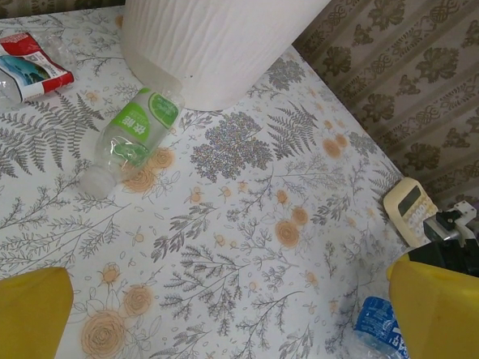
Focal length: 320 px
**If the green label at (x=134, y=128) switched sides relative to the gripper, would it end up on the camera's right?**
yes

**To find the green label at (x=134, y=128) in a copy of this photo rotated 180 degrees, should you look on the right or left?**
right

